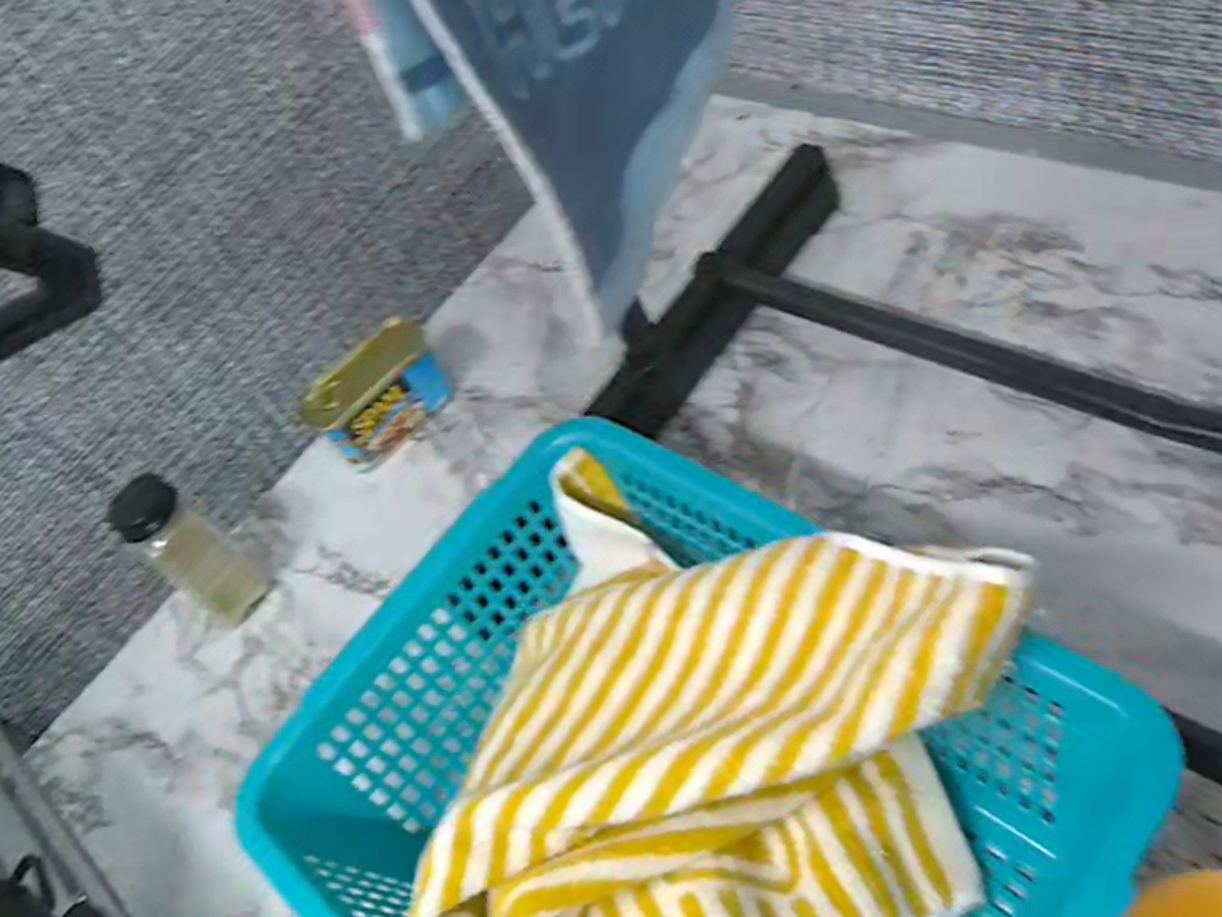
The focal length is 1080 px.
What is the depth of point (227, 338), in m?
0.82
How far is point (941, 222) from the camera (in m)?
0.72
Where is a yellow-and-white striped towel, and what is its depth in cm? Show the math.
Location: (700, 832)
Endpoints: (478, 746), (975, 863)
Apparent size = √((975 − 478)² + (863 − 746)²) = 511 px
True size ≈ 22.9 cm
Distance from the camera = focal length × true size / apparent size = 1080 × 22.9 / 511 = 48.4 cm
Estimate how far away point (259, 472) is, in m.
0.88
